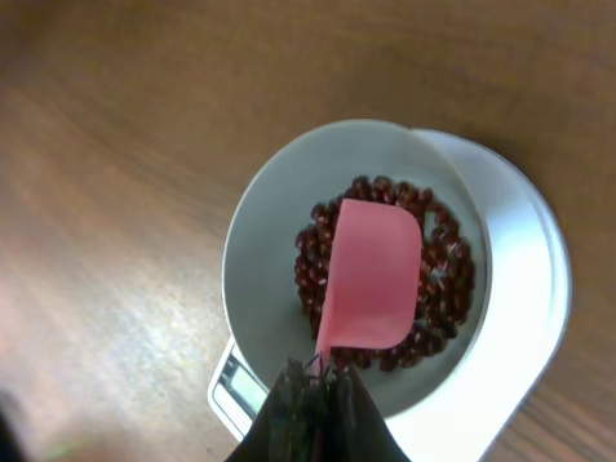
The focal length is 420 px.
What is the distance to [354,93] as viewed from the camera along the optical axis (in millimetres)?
278

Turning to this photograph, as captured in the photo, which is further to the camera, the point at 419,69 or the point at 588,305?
the point at 419,69

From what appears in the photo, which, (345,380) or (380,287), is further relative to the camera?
(380,287)

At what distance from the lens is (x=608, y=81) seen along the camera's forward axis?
0.197 metres

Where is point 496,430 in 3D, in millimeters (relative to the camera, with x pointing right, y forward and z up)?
(84, 183, -89)

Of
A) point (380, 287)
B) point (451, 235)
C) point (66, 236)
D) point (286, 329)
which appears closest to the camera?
point (380, 287)

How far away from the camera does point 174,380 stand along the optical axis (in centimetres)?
32.8

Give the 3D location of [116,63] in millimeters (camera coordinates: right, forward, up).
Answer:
(-201, 449, 177)

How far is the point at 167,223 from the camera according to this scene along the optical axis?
1.186 feet

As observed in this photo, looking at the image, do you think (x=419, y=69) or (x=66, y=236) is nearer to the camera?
(x=419, y=69)

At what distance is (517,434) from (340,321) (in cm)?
14.7

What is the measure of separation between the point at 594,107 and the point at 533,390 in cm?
14.1

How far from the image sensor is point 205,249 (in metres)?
0.331

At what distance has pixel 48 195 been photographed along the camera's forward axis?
0.484m

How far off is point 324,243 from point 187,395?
185 mm

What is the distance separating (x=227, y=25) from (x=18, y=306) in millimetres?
384

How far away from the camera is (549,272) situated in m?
0.168

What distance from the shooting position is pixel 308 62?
305mm

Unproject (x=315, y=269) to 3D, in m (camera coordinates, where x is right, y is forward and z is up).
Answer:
(0.004, 0.215, -0.019)

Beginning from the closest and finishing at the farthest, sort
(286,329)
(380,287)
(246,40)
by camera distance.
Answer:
(380,287) < (286,329) < (246,40)

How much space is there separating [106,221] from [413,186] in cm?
32.5

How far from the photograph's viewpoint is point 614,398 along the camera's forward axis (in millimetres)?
177

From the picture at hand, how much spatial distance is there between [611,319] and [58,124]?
21.84 inches
